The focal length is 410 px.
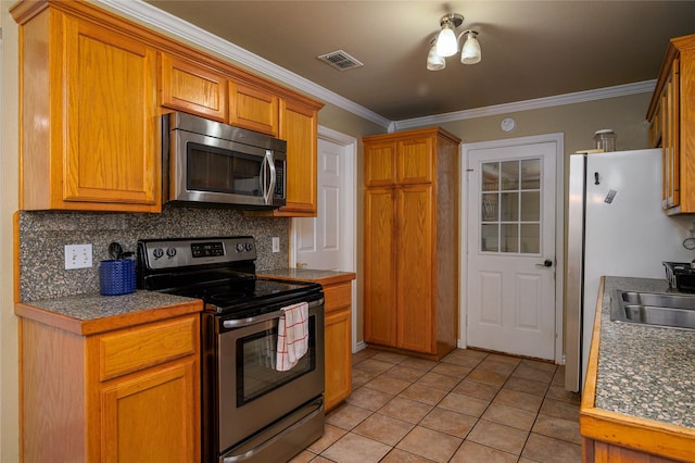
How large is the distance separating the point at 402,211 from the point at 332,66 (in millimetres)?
1492

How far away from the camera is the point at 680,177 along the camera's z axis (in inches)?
73.3

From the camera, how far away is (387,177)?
3977 mm

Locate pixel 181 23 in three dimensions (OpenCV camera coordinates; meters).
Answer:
(-0.95, -1.20, 2.36)

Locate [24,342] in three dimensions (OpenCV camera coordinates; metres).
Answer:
(-1.39, 0.48, 1.76)

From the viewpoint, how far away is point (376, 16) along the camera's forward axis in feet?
7.48

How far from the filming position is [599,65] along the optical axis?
116 inches

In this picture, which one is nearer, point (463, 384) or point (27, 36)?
point (27, 36)

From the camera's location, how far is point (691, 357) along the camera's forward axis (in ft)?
3.70

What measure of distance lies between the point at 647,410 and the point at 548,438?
1.91 meters

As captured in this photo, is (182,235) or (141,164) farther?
(182,235)

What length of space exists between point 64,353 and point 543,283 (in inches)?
144

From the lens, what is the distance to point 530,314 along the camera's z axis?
3.86m

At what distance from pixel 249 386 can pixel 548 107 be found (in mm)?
3468

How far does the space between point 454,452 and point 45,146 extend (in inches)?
96.5

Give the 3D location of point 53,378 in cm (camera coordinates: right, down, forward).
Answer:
(-113, 57, 158)

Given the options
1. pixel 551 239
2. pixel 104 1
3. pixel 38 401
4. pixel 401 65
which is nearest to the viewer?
pixel 38 401

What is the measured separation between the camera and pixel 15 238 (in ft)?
5.72

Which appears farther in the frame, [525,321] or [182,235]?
[525,321]

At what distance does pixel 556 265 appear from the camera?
373 cm

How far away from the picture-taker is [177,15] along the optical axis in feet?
7.52

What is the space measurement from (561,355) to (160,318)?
347 centimetres

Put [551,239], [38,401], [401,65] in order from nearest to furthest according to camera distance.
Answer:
[38,401], [401,65], [551,239]
